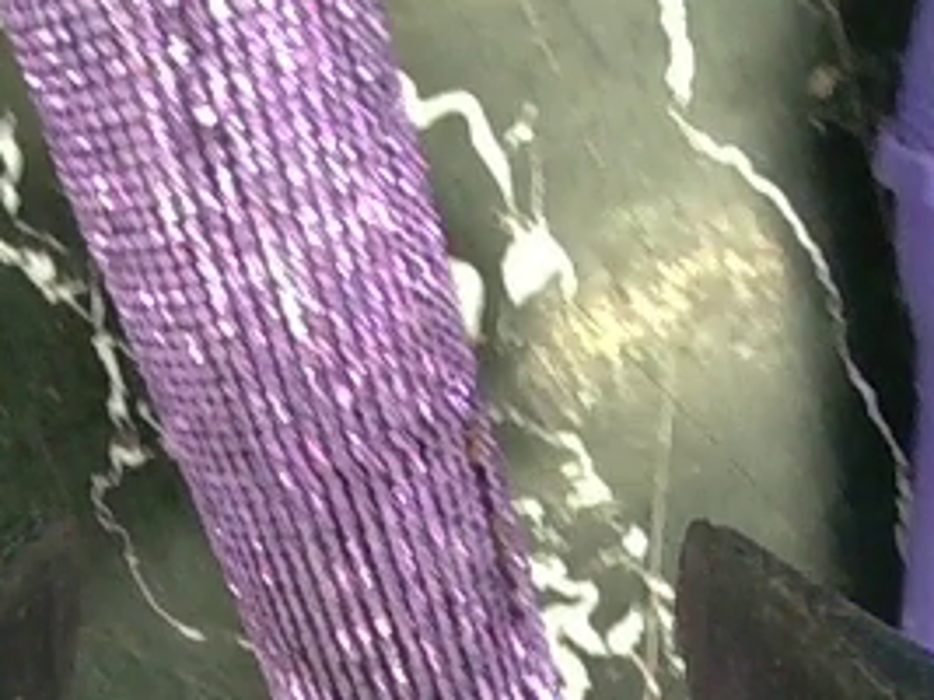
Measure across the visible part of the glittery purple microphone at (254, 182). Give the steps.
Real size: about 3.8 cm
Edges: (84, 246), (415, 122)
Apparent size = sqrt((415 - 84)^2 + (246 - 122)^2) = 353 px
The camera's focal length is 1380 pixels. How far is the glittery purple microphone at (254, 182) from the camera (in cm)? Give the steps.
Distance = focal length * real size / apparent size = 1380 * 3.8 / 353 = 14.9 cm
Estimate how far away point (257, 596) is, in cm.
16.3
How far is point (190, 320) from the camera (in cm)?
14.6
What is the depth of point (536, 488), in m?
0.20
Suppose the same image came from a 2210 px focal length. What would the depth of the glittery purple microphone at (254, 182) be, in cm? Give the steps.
Distance = focal length * real size / apparent size = 2210 * 3.8 / 353 = 23.8 cm
